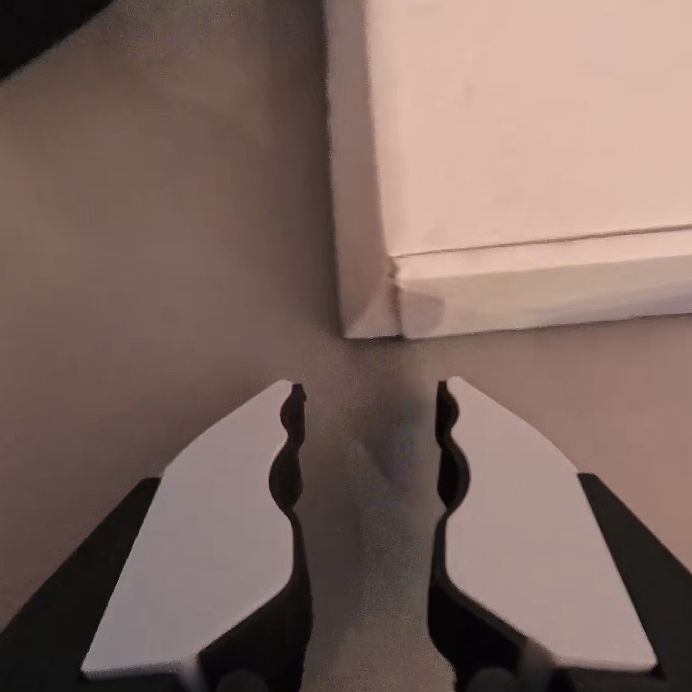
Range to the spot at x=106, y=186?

The picture puts the spot at x=106, y=186 at a depth of 0.199 meters.

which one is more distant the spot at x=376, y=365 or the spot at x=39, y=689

In terms of distance to the camera, between the spot at x=376, y=365 and the spot at x=39, y=689 the larger belongs to the spot at x=376, y=365.

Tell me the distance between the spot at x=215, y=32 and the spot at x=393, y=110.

The spot at x=215, y=32 and the spot at x=393, y=110 sit about 0.122 meters from each other.

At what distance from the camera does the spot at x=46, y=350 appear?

In this image, the depth of the spot at x=46, y=350 is roughly 0.186 meters.

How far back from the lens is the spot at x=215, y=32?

The camera is separated from the spot at x=215, y=32 by 0.207 meters.

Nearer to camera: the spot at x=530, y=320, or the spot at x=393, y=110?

Of the spot at x=530, y=320 and the spot at x=393, y=110, the one in front from the camera's view is the spot at x=393, y=110.

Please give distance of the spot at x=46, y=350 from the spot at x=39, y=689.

The estimated distance from the spot at x=39, y=689 to the spot at x=46, y=350 is 0.152 meters.

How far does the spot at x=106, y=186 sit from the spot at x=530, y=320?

The spot at x=530, y=320 and the spot at x=106, y=186 are 0.160 meters apart.

